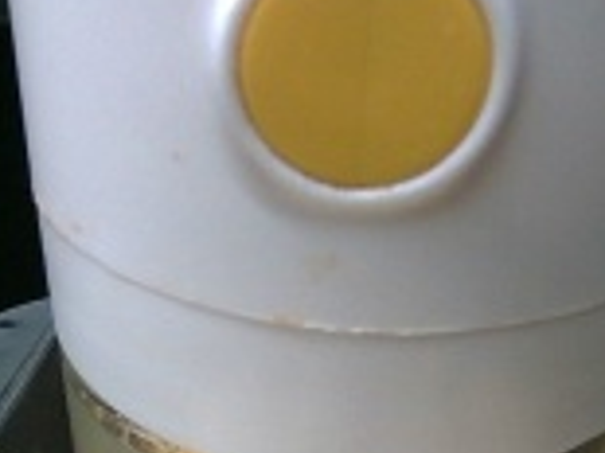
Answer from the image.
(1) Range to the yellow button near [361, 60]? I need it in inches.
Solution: About 2.0 inches
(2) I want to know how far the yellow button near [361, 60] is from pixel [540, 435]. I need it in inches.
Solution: About 1.3 inches
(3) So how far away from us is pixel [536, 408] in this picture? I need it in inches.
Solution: About 2.5 inches
